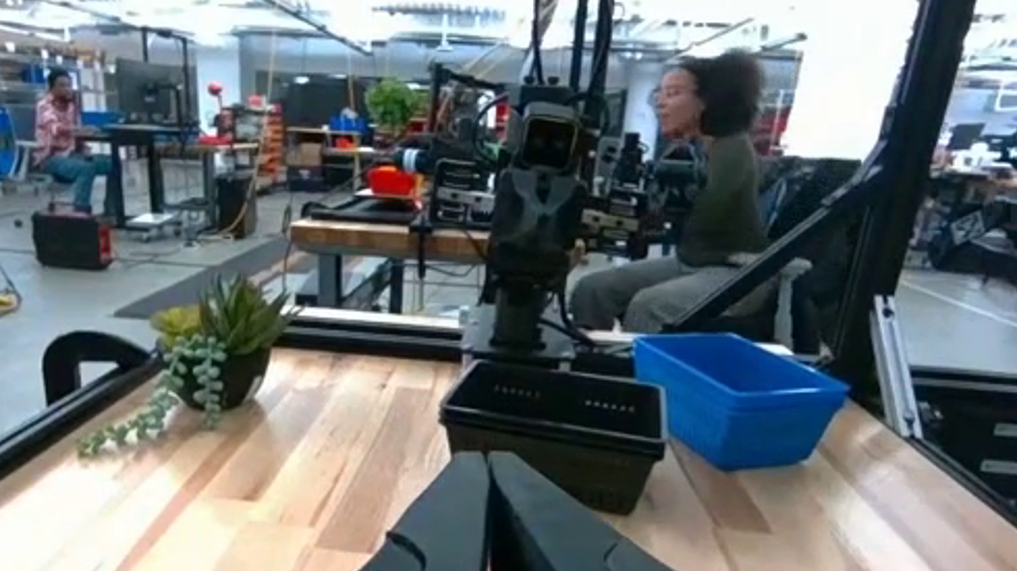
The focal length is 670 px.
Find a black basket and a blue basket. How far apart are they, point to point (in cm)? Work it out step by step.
Black basket: pixel (598, 439), depth ≈ 45.2 cm
Blue basket: pixel (754, 405), depth ≈ 51.4 cm
Gap across the image ≈ 13.6 cm
Depth gap = 51.4 - 45.2 = 6.2 cm
Distance = √(gap across the image² + depth gap²) = √(13.6² + 6.2²) = 14.9 cm
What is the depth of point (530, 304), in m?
0.746
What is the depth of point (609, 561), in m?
0.069
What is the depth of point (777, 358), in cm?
60.1
